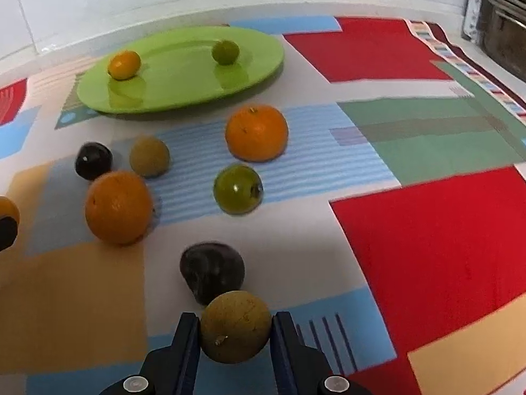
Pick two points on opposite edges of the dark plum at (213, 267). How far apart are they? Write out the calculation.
True size ≈ 2.8 cm
Edges: (185, 281), (240, 255)
Apparent size = √((240 - 185)² + (281 - 255)²) = 61 px
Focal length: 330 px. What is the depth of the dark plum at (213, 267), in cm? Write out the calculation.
Depth = focal length · true size / apparent size = 330 · 2.8 / 61 = 15.1 cm
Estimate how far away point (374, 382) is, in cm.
12.6
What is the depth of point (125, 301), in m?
0.162
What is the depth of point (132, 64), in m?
0.306
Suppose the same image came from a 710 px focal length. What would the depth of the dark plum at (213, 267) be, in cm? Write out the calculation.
Depth = focal length · true size / apparent size = 710 · 2.8 / 61 = 32.6 cm
